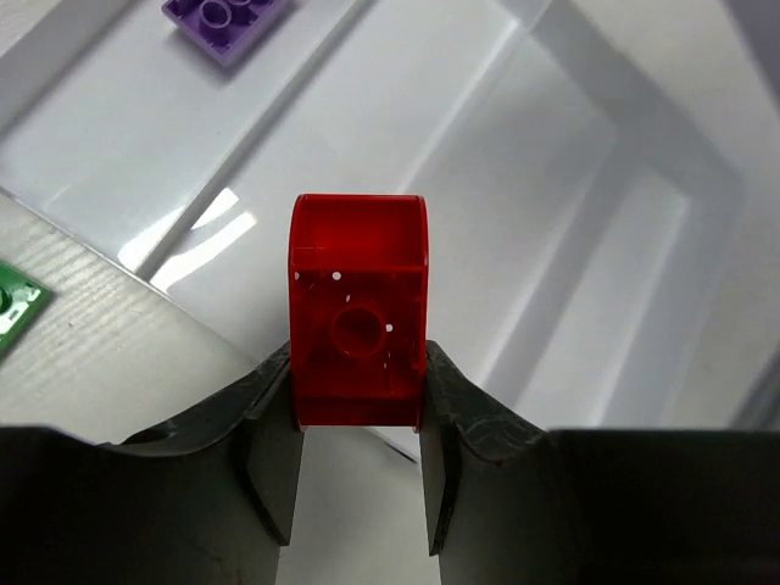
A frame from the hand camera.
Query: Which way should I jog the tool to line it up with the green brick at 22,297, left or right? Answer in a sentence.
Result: Aligning the TCP with the green brick at 22,297 requires a shift to the left.
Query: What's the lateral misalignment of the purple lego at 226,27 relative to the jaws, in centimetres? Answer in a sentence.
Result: The horizontal offset in the image from the tool tip to the purple lego at 226,27 is 6.6 cm left.
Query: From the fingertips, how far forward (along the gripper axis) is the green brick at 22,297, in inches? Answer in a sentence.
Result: Looking down the gripper's axis, the fingertips are behind the green brick at 22,297 by 1.6 in.
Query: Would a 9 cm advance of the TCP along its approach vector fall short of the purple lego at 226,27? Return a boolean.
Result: true
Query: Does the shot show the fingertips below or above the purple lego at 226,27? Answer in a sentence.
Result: The fingertips appear below the purple lego at 226,27 in the shot.
